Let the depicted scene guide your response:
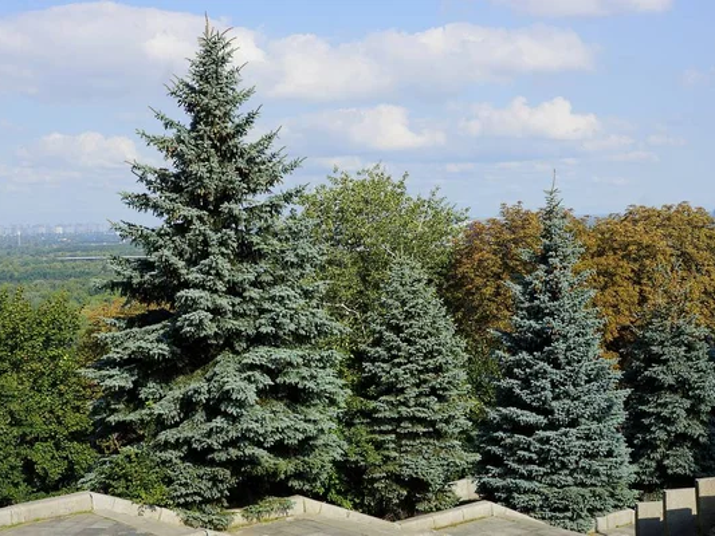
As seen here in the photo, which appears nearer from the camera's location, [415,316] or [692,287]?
[415,316]

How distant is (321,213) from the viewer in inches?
1307

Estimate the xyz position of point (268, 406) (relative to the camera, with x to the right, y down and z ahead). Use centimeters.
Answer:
(-157, 246, 1628)

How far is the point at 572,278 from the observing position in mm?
20471

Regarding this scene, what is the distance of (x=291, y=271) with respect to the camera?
666 inches

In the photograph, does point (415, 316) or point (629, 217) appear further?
point (629, 217)

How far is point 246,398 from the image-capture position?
15.2 metres

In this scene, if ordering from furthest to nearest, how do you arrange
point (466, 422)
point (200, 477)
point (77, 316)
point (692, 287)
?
point (692, 287)
point (77, 316)
point (466, 422)
point (200, 477)

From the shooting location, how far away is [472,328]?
30387mm

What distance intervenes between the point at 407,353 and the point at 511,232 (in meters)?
11.7

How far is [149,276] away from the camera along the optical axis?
1647cm

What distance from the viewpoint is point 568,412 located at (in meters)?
19.7

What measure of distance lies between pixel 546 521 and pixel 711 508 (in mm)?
5166

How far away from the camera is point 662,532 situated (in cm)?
1612

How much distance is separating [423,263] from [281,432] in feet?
55.5

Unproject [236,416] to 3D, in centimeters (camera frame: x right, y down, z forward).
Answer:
(-204, 251, 1556)

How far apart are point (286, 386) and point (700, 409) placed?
36.1 feet

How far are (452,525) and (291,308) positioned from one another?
484 cm

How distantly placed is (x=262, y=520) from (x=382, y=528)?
2.09m

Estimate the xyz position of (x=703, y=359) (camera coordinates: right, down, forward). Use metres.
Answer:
(8.46, 2.25, 22.40)

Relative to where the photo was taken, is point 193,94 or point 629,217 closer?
point 193,94

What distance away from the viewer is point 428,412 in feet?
65.0

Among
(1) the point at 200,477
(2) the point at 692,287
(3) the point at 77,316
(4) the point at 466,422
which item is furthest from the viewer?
(2) the point at 692,287
